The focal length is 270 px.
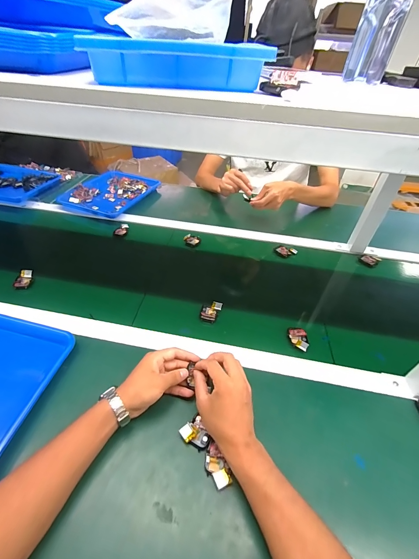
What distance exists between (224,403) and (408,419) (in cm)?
31.3

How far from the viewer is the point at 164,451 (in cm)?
40.5

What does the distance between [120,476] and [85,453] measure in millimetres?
62

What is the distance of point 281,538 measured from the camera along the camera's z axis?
12.35 inches

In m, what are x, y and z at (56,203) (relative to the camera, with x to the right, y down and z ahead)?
(-0.510, -0.255, 0.863)

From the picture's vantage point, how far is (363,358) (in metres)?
0.666

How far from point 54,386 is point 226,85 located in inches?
20.71

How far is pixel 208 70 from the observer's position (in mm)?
300

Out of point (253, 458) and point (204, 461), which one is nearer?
point (253, 458)

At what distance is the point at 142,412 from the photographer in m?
0.432

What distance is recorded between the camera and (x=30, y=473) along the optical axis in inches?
12.72

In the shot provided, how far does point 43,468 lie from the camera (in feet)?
1.075

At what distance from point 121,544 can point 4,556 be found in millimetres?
121

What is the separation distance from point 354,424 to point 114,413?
365mm

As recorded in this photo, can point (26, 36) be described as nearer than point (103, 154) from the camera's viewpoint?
Yes

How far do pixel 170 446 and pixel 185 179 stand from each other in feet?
7.184

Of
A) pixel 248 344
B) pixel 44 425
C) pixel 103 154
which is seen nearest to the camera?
pixel 44 425

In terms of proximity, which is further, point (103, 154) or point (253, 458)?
point (103, 154)

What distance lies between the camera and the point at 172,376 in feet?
1.432

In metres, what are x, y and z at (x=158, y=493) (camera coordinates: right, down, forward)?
(-0.069, 0.282, 0.370)

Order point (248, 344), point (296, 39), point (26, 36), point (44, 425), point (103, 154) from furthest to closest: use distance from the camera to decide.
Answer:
point (103, 154) → point (296, 39) → point (248, 344) → point (44, 425) → point (26, 36)

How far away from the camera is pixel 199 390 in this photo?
416mm

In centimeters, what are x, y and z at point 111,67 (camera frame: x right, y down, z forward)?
(-11.0, -23.7, 28.8)
